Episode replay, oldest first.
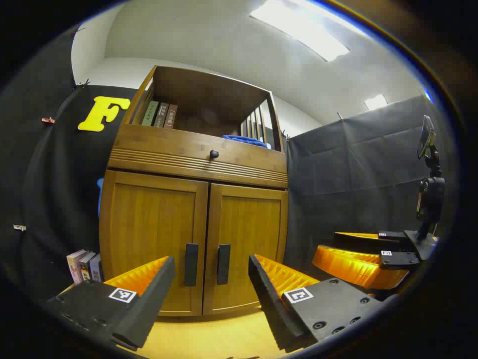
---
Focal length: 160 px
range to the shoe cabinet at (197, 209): 383 millimetres.
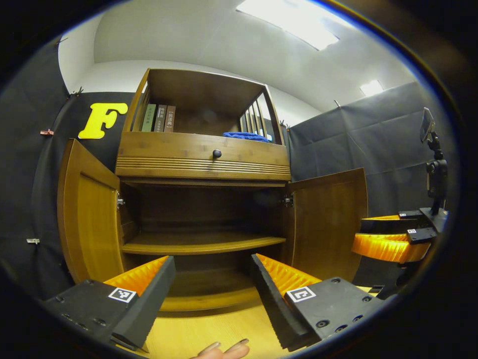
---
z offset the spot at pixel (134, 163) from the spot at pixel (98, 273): 225 millimetres.
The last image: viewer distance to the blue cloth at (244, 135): 621 millimetres.
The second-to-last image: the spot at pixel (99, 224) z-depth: 253 millimetres.
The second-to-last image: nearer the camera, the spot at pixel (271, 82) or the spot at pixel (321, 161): The spot at pixel (321, 161).
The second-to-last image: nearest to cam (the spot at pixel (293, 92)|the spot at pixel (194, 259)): The spot at pixel (194, 259).
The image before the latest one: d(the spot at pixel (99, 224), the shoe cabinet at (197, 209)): 256 millimetres.
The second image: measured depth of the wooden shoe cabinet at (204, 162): 437 millimetres.
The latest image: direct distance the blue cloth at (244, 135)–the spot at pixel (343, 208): 468 millimetres.
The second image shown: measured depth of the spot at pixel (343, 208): 354 millimetres.
